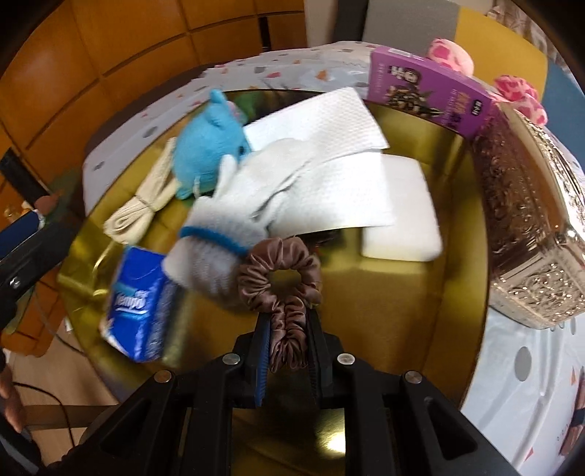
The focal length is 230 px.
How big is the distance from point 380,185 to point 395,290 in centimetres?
6.9

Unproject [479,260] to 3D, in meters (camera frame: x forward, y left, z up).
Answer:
(0.088, -0.104, -0.003)

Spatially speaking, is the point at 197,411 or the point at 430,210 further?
the point at 430,210

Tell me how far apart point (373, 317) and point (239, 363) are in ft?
0.299

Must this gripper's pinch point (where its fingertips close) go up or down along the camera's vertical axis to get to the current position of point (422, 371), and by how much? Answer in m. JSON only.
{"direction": "down", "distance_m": 0.034}

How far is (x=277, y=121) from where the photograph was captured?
0.522ft

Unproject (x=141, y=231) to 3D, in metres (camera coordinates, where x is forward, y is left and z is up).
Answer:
(0.161, 0.124, 0.021)

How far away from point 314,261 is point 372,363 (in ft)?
0.232

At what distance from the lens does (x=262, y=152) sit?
13.9 cm

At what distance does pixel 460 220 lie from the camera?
130 millimetres

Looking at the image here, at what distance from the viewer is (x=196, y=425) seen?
0.141 ft

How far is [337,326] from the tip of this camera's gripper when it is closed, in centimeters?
3.0

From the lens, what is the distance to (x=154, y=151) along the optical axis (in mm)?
184

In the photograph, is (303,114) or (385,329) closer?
(385,329)

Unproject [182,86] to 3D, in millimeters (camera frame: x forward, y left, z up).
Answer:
(436, 289, 463)

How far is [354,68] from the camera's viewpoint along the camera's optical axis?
32.7cm

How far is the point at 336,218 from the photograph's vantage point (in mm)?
129

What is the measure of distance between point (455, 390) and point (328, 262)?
0.368ft

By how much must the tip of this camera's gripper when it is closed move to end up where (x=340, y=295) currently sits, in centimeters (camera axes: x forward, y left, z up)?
(1.0, -3.3, 1.1)

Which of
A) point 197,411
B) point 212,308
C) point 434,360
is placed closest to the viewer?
point 197,411

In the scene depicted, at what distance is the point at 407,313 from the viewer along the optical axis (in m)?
0.127

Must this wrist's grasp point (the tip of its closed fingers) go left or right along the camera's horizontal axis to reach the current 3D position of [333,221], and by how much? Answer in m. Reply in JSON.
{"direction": "right", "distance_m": 0.026}

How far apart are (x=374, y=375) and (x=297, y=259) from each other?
0.072 m

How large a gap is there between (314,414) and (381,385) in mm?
67

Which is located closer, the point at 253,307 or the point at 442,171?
the point at 253,307

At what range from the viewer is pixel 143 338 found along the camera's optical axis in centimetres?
11.4

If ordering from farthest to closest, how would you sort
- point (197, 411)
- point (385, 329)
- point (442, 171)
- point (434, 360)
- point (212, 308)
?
point (442, 171) → point (212, 308) → point (385, 329) → point (434, 360) → point (197, 411)
